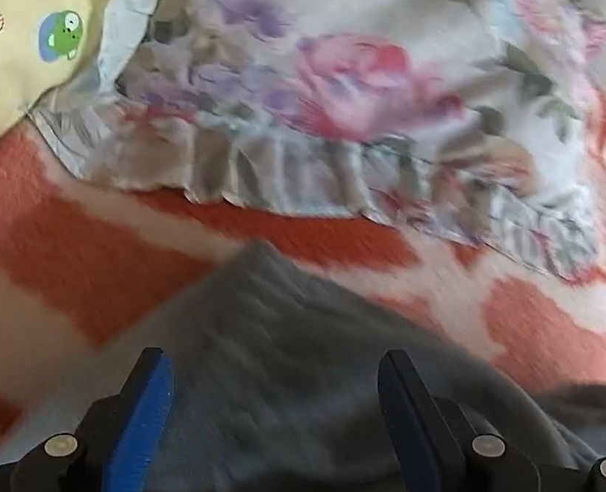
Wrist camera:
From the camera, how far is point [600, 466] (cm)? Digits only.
6.4
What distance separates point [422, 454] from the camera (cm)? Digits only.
7.9
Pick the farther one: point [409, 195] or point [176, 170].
point [409, 195]
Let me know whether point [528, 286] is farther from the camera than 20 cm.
yes
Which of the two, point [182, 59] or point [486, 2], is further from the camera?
point [486, 2]
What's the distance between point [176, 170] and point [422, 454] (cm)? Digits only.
18.6
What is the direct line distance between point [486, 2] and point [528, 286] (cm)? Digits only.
20.1
